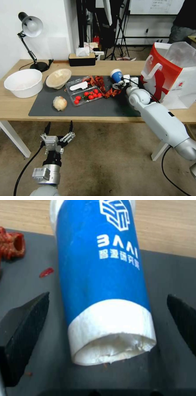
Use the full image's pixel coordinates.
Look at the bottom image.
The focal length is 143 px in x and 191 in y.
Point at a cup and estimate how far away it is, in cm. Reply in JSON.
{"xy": [104, 281], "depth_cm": 9.2}
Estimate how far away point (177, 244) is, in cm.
22.3
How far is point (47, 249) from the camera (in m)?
0.206
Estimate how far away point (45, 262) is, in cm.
19.0
